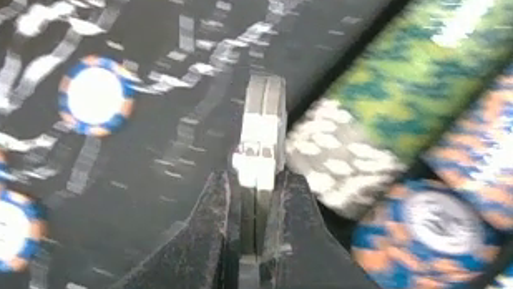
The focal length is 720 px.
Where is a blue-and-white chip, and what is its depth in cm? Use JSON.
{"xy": [98, 85], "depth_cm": 35.8}
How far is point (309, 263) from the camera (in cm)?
9.2
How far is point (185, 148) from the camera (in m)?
0.33
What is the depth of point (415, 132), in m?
0.26
